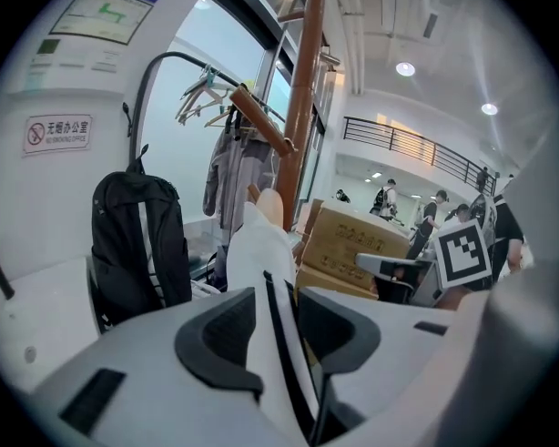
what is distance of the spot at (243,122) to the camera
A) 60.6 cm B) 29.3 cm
A)
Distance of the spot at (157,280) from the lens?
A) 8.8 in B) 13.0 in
B)
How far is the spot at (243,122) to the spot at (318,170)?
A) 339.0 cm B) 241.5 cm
A)
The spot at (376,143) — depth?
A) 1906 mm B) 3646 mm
B)
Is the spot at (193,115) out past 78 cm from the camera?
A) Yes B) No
B)
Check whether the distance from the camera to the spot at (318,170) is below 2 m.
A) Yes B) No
B)
